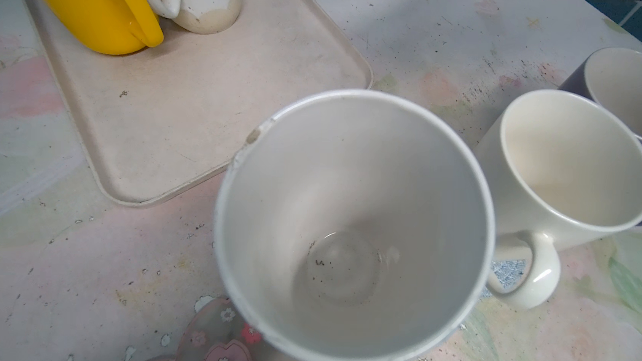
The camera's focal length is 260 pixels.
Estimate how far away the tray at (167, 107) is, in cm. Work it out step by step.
Real span ≈ 27.8 cm
Edge pixels: (66, 99), (314, 0)
Apparent span = √((314 − 66)² + (99 − 0)²) = 267 px
Distance = focal length × real span ÷ apparent span = 260 × 27.8 ÷ 267 = 27.1 cm
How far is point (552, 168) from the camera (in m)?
0.181
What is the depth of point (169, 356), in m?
0.181
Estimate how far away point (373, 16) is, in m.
0.327
